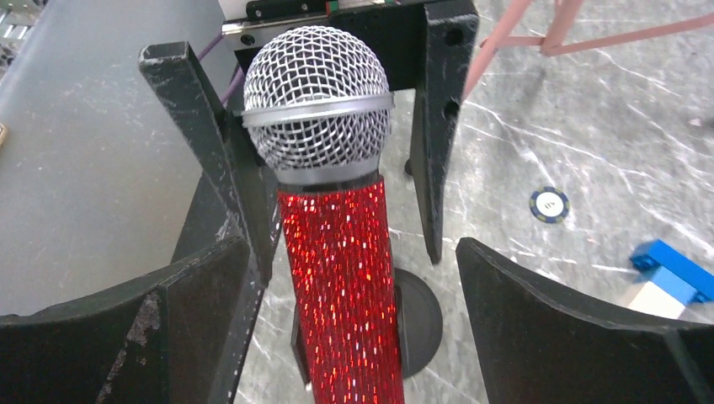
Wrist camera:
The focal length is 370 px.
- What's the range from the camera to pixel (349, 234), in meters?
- 0.120 m
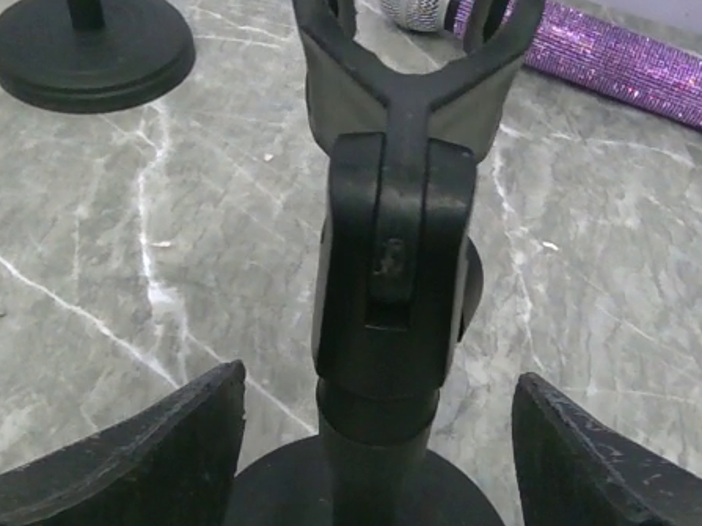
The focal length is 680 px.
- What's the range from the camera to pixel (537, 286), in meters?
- 0.319 m
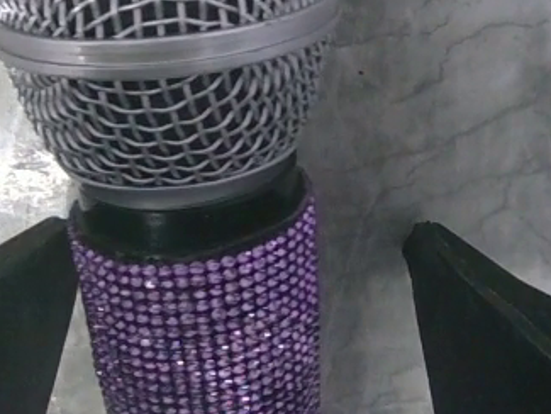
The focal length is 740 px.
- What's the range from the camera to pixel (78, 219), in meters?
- 0.124 m
